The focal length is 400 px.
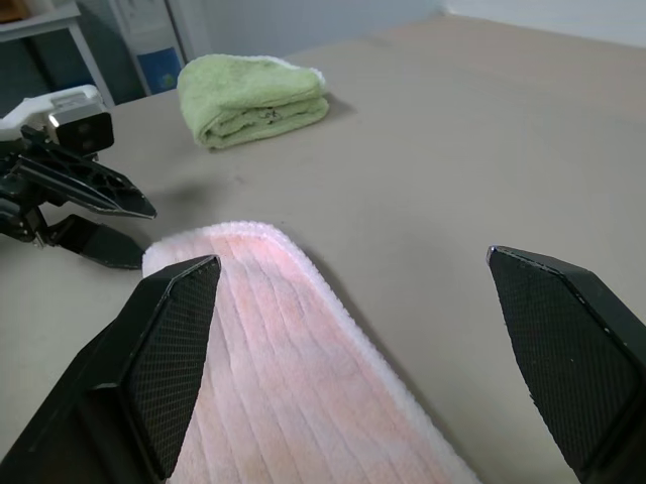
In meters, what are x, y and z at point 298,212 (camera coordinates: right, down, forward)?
(-0.016, -0.023, 0.328)

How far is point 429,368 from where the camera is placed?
0.670ft

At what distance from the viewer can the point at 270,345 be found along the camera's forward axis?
8.58 inches

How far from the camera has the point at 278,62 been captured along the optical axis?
0.49m

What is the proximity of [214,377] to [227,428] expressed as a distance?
0.03m

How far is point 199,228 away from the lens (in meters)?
0.33

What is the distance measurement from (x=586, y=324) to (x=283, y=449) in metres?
0.15

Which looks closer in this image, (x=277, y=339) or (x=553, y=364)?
(x=553, y=364)

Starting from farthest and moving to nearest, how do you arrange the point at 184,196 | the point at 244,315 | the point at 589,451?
the point at 184,196, the point at 244,315, the point at 589,451

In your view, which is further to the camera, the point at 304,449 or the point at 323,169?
the point at 323,169

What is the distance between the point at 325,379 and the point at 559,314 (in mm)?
142

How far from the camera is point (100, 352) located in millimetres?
60

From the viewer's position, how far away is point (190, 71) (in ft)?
1.53

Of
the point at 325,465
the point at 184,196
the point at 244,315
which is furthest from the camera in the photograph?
the point at 184,196

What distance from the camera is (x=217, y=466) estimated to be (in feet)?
0.59

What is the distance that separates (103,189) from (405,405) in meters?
0.20

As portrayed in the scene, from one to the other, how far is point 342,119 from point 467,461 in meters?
0.37

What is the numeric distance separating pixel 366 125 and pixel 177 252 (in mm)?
253

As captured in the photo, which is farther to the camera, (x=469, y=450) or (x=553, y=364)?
(x=469, y=450)

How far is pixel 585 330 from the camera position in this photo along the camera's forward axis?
67mm

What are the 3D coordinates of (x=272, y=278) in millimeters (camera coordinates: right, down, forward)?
(-30, 25, 262)

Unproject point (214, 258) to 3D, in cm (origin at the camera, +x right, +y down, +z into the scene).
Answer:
(-2.5, 0.5, 9.7)

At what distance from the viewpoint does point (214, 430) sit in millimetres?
191
